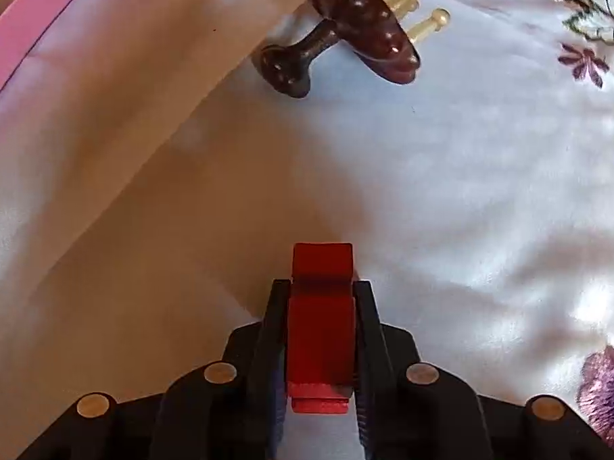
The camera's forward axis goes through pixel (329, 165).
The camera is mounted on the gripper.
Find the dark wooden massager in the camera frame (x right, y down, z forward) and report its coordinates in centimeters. 1.0, -5.3, 12.4
